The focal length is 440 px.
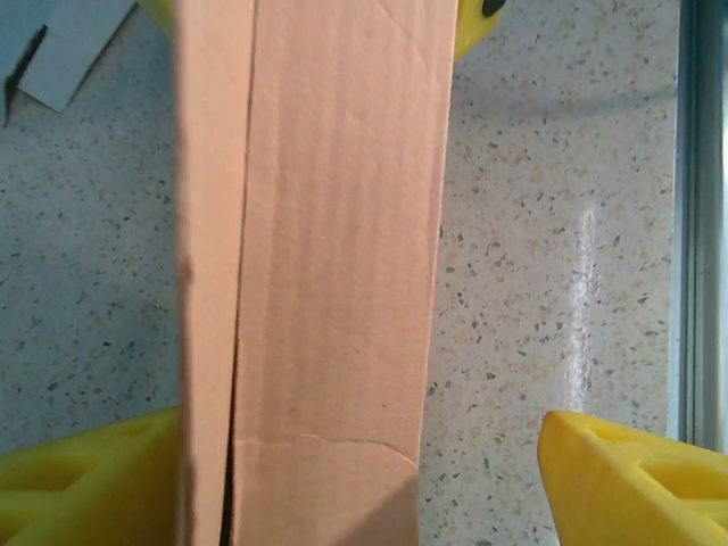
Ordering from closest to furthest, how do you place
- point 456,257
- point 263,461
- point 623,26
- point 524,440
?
point 263,461 → point 524,440 → point 456,257 → point 623,26

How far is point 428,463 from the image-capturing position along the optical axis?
173 millimetres

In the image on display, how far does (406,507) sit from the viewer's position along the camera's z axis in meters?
0.075

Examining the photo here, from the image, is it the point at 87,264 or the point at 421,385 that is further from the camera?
the point at 87,264

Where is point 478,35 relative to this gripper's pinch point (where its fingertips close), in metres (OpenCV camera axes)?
(0.028, -0.095, 0.020)

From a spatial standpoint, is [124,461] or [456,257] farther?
[456,257]

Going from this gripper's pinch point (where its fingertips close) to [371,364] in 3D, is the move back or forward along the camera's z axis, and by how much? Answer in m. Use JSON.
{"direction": "back", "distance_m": 0.023}

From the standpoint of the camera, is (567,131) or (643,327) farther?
(567,131)

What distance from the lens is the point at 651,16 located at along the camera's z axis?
0.213m

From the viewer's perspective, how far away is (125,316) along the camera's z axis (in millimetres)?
200

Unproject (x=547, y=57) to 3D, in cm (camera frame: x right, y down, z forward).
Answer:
(8.9, -10.4, 21.2)

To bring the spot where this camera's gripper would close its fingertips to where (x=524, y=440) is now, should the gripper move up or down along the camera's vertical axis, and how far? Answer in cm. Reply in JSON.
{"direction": "down", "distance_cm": 3.2}

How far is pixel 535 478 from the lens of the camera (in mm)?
169

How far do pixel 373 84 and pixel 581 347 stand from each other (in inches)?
6.09

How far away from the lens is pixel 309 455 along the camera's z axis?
0.221ft

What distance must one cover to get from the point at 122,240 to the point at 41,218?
46 mm

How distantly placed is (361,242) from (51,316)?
20.0 cm

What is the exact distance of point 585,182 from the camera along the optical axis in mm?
195

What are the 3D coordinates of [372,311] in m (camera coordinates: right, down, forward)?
(0.001, 0.006, 0.069)

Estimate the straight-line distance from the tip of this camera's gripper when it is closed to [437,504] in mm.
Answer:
98

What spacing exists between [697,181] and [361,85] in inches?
7.65

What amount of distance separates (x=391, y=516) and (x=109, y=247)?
19.2cm

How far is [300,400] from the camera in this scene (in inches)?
2.59

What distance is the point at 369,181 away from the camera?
67 millimetres

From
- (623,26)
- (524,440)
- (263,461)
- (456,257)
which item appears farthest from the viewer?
(623,26)

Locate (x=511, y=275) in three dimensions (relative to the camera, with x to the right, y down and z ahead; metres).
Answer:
(0.063, 0.001, 0.188)
